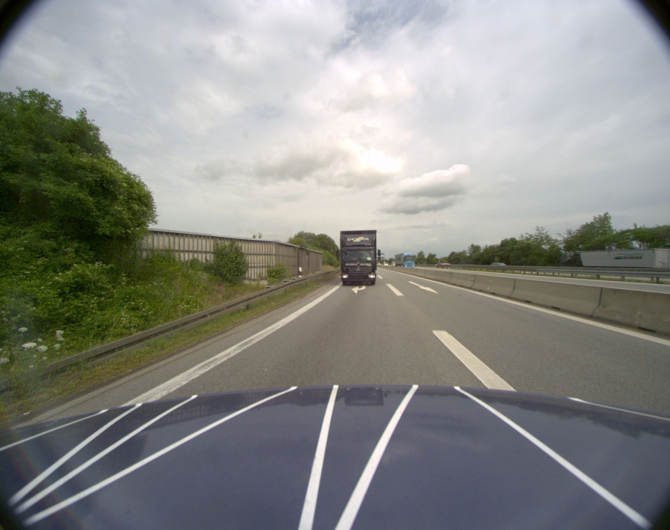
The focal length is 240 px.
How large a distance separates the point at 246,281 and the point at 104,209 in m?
7.74

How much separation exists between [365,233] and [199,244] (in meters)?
10.5

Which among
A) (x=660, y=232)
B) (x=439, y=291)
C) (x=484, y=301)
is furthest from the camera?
(x=660, y=232)

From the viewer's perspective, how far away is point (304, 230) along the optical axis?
57370 mm

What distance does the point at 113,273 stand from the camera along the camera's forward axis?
8.14 meters

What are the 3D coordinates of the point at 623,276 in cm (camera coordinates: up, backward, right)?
(-59, -1646, 2008)

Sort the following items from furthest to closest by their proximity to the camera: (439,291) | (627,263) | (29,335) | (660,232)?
(660,232), (627,263), (439,291), (29,335)

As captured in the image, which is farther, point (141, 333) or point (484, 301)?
point (484, 301)

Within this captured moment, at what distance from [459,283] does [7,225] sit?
18707 mm

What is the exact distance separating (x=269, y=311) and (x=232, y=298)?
4.15 meters

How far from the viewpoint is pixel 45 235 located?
5.89 meters

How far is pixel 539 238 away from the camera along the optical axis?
67248 millimetres

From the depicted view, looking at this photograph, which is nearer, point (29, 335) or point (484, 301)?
point (29, 335)

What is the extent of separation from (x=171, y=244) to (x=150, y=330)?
17.2 feet

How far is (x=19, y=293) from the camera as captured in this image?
514 centimetres

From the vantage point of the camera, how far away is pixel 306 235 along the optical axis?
2199 inches

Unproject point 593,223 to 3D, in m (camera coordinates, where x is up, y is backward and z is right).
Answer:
(9.45, -50.18, 54.89)

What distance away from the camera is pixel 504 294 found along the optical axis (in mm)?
10080

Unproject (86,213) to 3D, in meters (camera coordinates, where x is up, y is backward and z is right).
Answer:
(1.40, -6.14, -6.51)

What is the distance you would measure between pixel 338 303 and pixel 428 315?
3.66m

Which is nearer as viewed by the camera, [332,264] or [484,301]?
[484,301]

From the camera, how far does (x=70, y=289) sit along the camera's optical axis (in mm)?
6020

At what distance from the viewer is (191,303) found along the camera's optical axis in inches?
346
